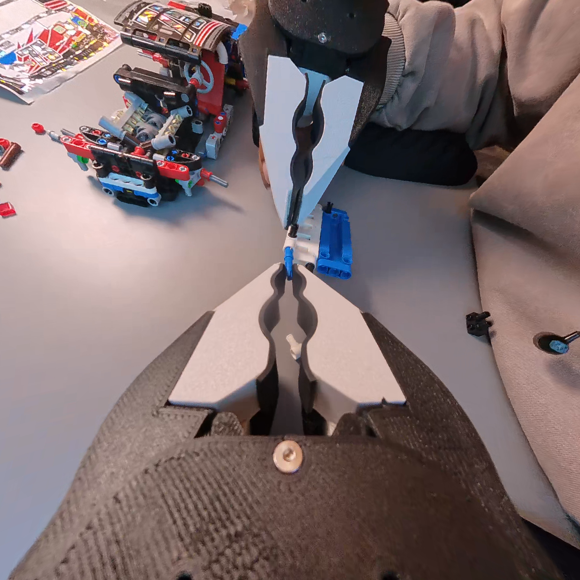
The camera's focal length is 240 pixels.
### How far does the white beam at (303,241) sit from the partly built truck model at (157,125)?
[1] 1 cm
[2] 3 cm
[3] 7 cm
[4] 15 cm
4

### What depth would a depth sensor at the camera report for the sticker sheet at (47,40)?
[1] 25 cm
[2] 15 cm
1

### Tell me the distance from the camera to the black connector at (477,323).
[1] 28 cm
[2] 19 cm
2

### How far is the surface at (401,83) from where the picture was taken?
[1] 5 cm
[2] 22 cm
[3] 11 cm
[4] 47 cm
2

### So how far away from us is the white beam at (303,241) in this picture?
[1] 16 cm
[2] 9 cm
1

### What's the depth to the blue panel at (334,244)?
[1] 10 cm
[2] 18 cm
[3] 52 cm
[4] 30 cm
2

### How much more distant than the surface at (83,335) is the surface at (472,31)?
[1] 13 cm
[2] 23 cm
[3] 8 cm
3

